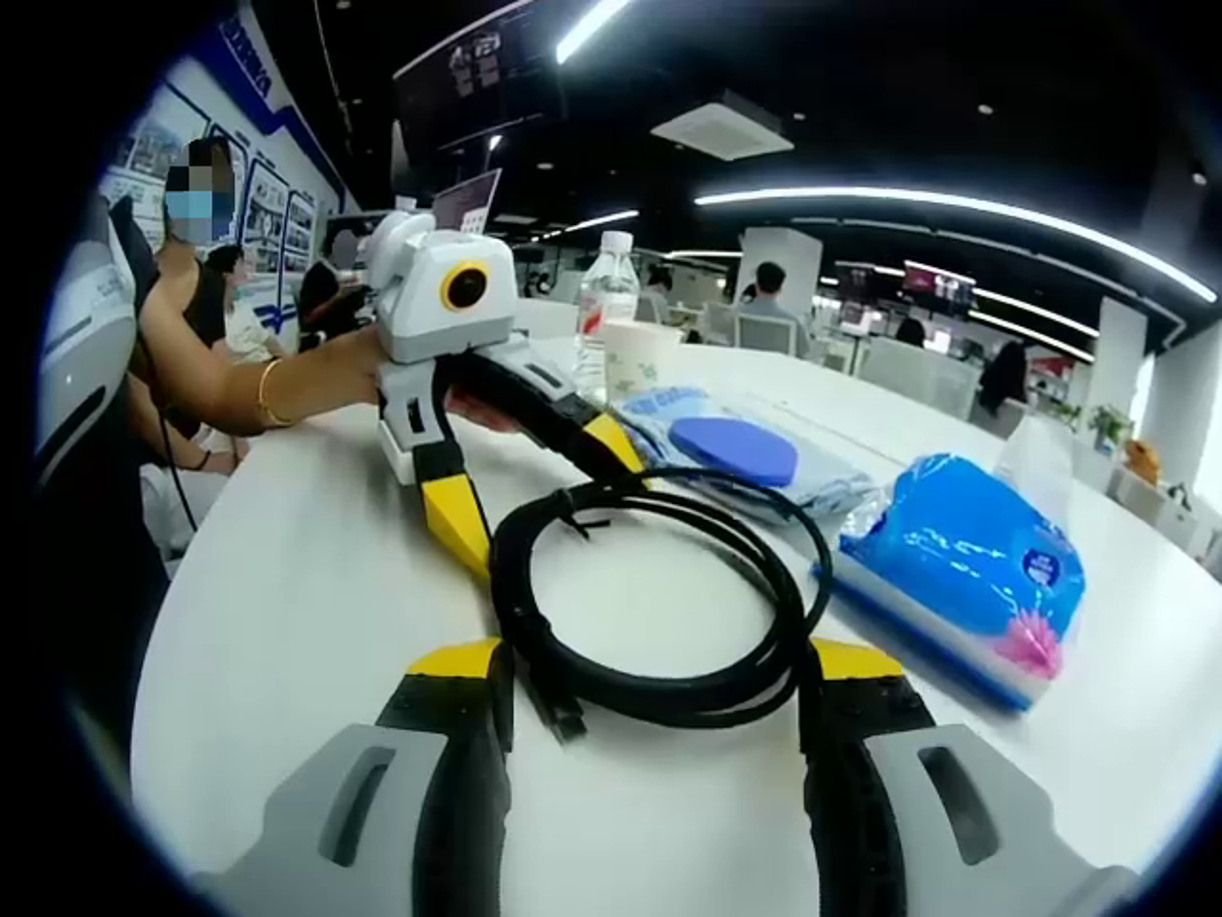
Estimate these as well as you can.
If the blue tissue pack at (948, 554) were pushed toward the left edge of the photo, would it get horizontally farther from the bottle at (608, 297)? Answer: no
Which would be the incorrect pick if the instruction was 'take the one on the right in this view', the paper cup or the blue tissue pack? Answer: the paper cup
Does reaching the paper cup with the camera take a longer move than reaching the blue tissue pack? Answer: yes
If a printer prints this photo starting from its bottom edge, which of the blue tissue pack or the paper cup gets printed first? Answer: the blue tissue pack
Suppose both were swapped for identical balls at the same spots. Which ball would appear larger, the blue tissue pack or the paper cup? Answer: the blue tissue pack
